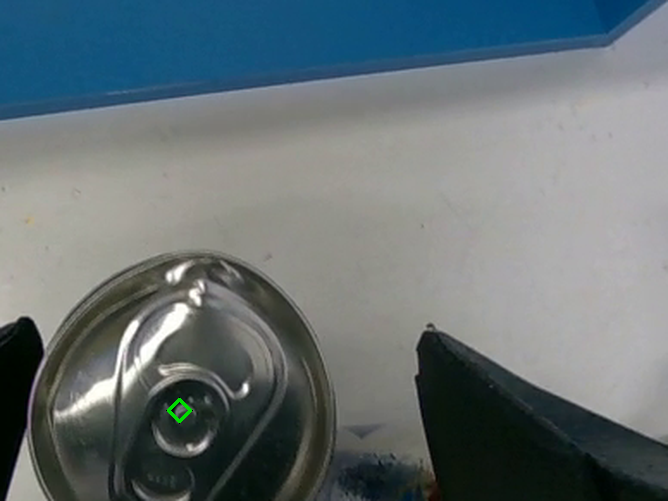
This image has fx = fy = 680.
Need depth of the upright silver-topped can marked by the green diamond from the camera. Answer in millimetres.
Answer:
114
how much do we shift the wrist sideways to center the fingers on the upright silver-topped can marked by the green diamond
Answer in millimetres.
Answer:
left by 6
